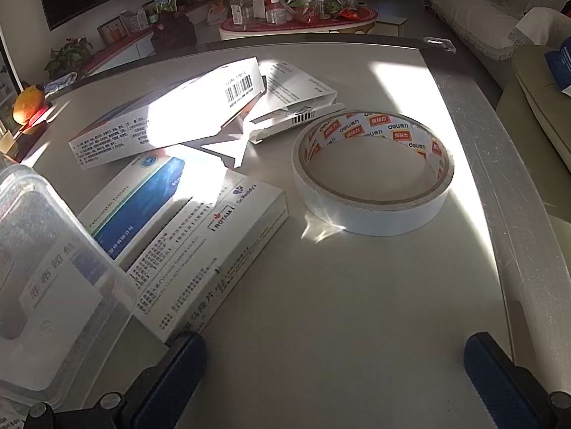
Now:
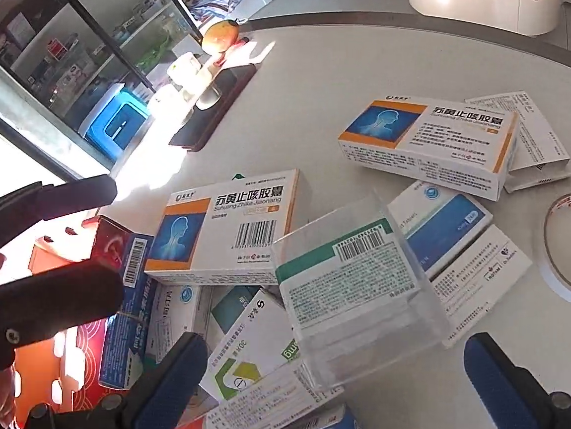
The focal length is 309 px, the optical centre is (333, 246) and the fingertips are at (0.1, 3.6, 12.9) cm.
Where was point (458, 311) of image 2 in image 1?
[172, 283]
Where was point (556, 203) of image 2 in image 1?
[319, 130]
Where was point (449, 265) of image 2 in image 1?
[160, 229]
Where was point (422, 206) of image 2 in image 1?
[136, 177]
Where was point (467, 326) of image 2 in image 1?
[189, 301]
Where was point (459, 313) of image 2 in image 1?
[174, 286]
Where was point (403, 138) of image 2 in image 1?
[119, 113]
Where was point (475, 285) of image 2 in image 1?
[195, 242]
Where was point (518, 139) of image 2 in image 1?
[266, 91]
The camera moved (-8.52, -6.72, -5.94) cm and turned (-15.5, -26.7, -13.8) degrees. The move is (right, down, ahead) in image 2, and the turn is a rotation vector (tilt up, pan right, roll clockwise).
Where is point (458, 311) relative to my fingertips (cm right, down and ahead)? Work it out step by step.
Match in image 1: (172, 283)
Lens distortion: large, but it has little effect on this depth
With the camera's turn undone = (172, 283) rotated by (15.5, 26.7, 13.8) degrees = (333, 179)
Disparity in y = 179 - 311 = -132 px
Pixels from centre = 179 - 246 = -67 px
Depth = (focal length * move down - pixels from centre * move ahead) / disparity = (309 * (-6.72) - (-67) * (-5.94)) / (-132) = (-2076.48 - 397.98) / (-132) = -2474.46 / (-132) = 18.7 cm
Right of the camera: about 8.2 cm
Down from the camera: about 4.2 cm
Offset = (right, down, depth) - fingertips = (8.2, 4.2, 18.7) - (0.1, 3.6, 12.9) = (8.1, 0.6, 5.8) cm
Between the fingers? no
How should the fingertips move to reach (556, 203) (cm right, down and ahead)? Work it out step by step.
Match in image 1: (319, 130)
Lens distortion: large, but it has little effect on this depth
With the camera's turn undone = (319, 130) rotated by (15.5, 26.7, 13.8) degrees = (534, 17)
Disparity in y = 17 - 203 = -186 px
Pixels from centre = 17 - 246 = -229 px
Depth = (focal length * move down - pixels from centre * move ahead) / disparity = (309 * (-6.72) - (-229) * (-5.94)) / (-186) = (-2076.48 - 1360.26) / (-186) = -3436.74 / (-186) = 18.5 cm
Right of the camera: about 16.7 cm
Down from the camera: about -3.3 cm
Offset = (right, down, depth) - fingertips = (16.7, -3.3, 18.5) - (0.1, 3.6, 12.9) = (16.6, -6.9, 5.6) cm
Between the fingers? no
